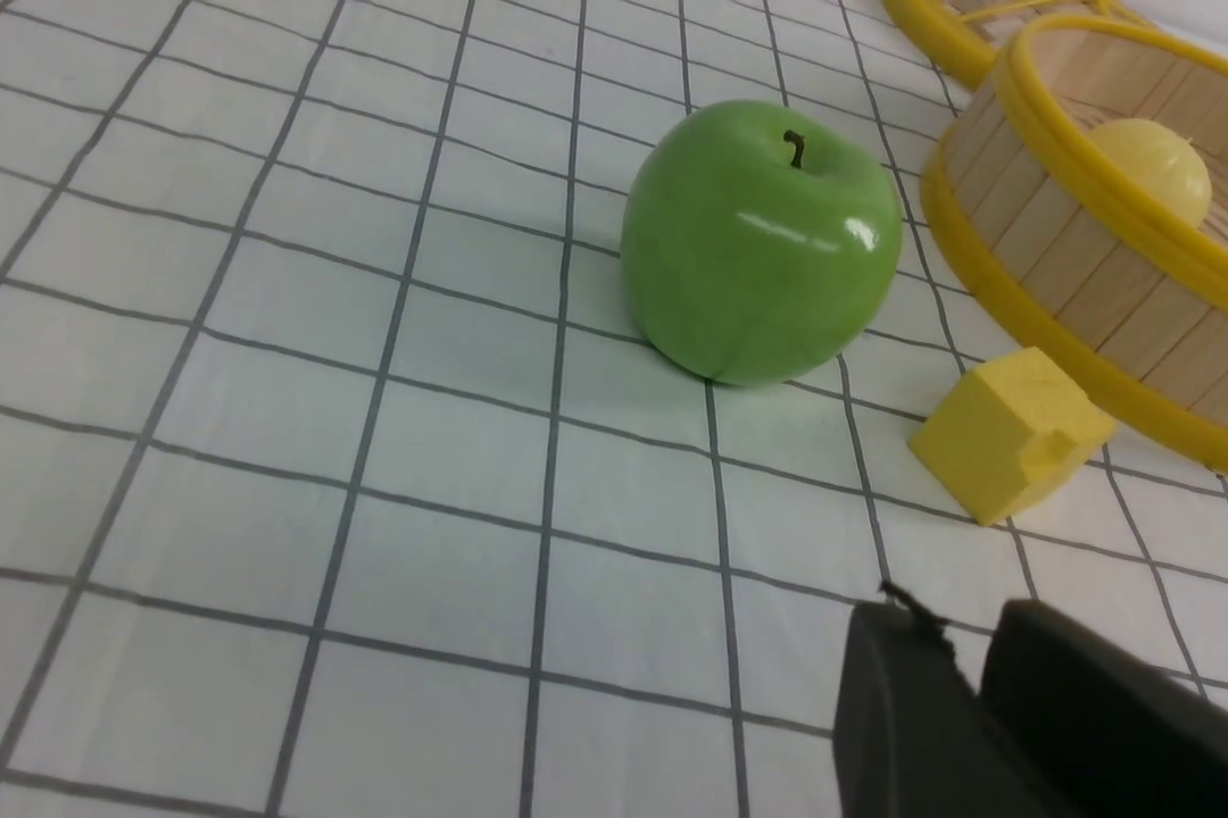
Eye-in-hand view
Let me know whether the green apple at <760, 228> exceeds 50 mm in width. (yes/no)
yes
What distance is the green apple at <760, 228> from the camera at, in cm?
26.5 cm from the camera.
